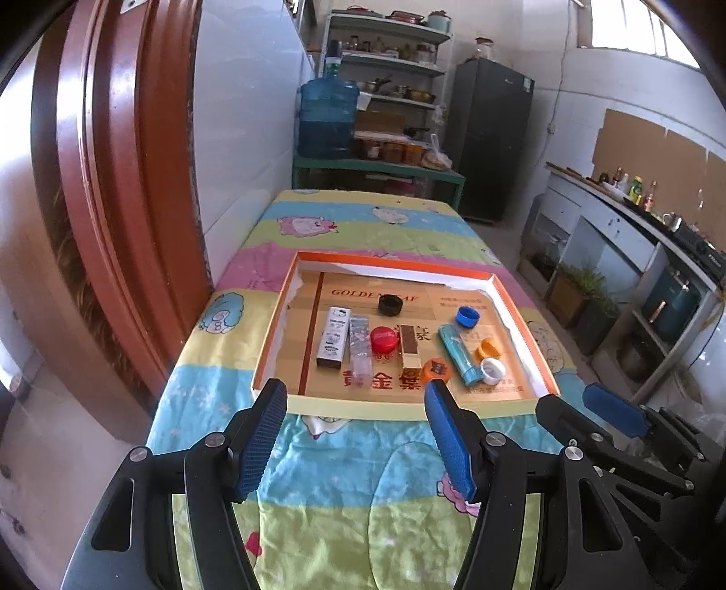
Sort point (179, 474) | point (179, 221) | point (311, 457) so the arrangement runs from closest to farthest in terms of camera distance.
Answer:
point (179, 474)
point (311, 457)
point (179, 221)

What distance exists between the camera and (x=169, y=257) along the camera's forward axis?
0.240 metres

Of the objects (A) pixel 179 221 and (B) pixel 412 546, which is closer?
(B) pixel 412 546

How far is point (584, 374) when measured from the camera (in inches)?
37.65

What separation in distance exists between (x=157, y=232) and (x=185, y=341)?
0.466ft

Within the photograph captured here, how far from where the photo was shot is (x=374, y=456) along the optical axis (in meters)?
0.207

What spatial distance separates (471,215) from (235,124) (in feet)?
7.572

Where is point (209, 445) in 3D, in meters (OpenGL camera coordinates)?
(-0.045, -0.041, -0.069)

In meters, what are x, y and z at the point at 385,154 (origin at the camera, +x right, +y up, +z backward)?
(0.132, 0.733, -1.166)

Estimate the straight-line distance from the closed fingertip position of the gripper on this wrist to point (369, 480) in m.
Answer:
0.114

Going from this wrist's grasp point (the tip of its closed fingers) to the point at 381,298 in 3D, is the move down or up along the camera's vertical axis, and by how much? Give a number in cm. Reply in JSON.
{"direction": "up", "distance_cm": 5.0}

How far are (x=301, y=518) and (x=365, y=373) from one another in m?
0.137

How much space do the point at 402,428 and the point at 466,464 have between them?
16.9 centimetres

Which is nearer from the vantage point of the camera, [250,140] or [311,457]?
[311,457]

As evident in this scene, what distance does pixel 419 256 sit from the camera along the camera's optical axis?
0.476m

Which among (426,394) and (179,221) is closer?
(426,394)

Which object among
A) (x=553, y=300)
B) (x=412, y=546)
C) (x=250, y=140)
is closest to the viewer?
(x=412, y=546)

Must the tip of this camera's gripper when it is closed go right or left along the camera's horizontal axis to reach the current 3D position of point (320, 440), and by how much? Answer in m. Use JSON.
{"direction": "left", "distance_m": 0.031}

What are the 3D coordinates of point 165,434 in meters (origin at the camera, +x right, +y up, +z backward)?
(-0.169, -0.109, -0.187)

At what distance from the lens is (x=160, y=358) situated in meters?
0.302

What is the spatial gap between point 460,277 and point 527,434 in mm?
247

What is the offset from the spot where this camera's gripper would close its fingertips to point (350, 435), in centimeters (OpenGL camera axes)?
(-0.6, -6.8, -8.6)

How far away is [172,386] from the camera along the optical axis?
8.88 inches

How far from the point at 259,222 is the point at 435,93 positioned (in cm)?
227.0

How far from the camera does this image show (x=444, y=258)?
1.576 ft

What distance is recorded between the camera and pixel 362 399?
0.812 feet

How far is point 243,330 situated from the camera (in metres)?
0.296
